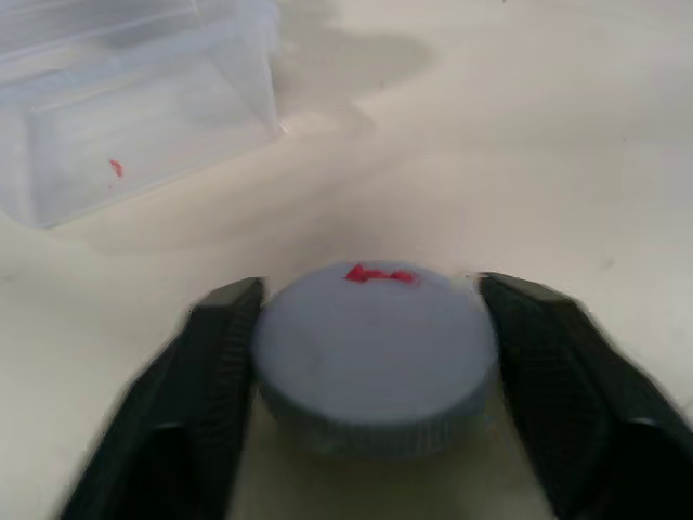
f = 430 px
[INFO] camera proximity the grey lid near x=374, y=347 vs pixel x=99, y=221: grey lid near x=374, y=347
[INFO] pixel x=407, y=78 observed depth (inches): 7.6
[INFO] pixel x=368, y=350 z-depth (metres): 0.078
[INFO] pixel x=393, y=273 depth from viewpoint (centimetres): 9.5
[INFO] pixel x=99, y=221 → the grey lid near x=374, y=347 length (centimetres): 11.3
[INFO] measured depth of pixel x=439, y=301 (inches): 3.4
